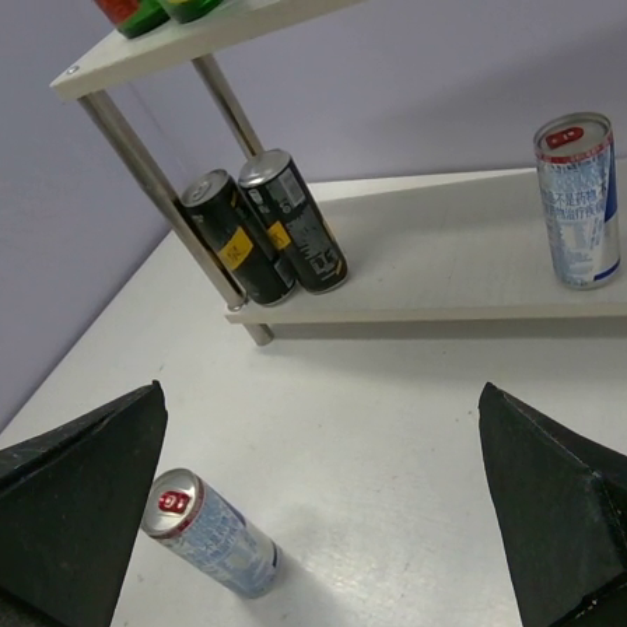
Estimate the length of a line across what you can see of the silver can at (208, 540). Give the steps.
Actual size ~ 5.1 cm
Endpoints: (192, 565), (232, 507)
Apparent size = sqrt((232 - 192)**2 + (565 - 507)**2) = 70 px
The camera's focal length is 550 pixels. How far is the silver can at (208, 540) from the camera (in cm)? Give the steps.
Distance from the camera = focal length * actual size / apparent size = 550 * 5.1 / 70 = 40.1 cm
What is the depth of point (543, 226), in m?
0.527
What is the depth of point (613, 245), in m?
0.430
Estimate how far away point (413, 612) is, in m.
0.405
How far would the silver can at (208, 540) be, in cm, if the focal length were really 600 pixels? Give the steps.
Distance from the camera = focal length * actual size / apparent size = 600 * 5.1 / 70 = 43.7 cm
